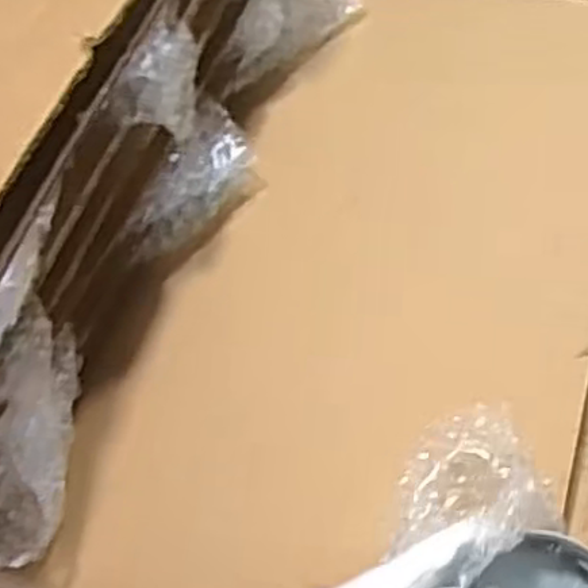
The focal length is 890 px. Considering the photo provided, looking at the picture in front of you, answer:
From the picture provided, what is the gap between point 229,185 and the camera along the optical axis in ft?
1.599

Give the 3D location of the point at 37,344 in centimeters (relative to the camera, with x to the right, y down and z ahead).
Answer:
(-10.0, 2.0, 36.9)

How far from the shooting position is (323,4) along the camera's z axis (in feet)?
1.789

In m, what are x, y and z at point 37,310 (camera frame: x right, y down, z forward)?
(-0.100, 0.007, 0.369)

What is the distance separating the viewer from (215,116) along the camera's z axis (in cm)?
48.2

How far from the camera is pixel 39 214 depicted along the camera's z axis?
0.353 m

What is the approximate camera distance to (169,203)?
0.464 m

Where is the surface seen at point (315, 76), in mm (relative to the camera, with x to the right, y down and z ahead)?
(15, -130, 538)

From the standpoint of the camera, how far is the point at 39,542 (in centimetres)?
38.5

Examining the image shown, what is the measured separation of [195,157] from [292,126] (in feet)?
0.250

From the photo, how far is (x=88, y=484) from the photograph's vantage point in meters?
0.420

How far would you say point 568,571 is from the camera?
14.16 inches

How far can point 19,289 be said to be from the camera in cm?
34.8
